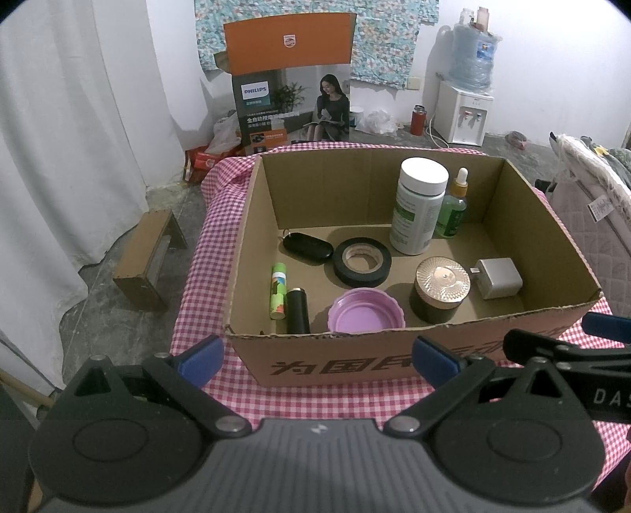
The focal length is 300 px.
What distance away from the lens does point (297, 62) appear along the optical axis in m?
0.856

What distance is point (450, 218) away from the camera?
1.109ft

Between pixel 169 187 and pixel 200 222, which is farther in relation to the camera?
pixel 169 187

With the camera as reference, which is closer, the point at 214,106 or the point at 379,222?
the point at 379,222

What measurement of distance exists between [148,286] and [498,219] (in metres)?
0.849

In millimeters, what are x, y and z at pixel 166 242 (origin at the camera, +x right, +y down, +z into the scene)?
(-530, -94, 927)

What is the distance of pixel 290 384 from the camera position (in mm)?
247

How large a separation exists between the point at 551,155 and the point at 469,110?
2.960 feet

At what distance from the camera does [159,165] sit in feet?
3.996

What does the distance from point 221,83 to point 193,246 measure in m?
1.087

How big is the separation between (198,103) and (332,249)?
1471 mm

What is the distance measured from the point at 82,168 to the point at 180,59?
708mm

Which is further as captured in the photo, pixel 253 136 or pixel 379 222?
pixel 253 136

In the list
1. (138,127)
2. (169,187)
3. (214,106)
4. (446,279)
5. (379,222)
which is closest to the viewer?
(446,279)

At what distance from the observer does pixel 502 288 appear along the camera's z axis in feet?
0.922

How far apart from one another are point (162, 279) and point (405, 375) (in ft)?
3.049

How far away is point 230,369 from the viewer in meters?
0.267

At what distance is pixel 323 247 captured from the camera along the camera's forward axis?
0.344m

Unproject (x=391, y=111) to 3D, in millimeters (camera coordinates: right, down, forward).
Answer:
(443, -977, 1601)

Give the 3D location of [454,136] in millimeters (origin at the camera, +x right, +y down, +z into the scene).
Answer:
(808, -798, 1512)

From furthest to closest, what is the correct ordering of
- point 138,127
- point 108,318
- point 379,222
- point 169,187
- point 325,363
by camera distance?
point 169,187, point 138,127, point 108,318, point 379,222, point 325,363

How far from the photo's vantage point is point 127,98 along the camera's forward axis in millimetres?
931

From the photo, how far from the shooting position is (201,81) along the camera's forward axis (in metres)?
1.326
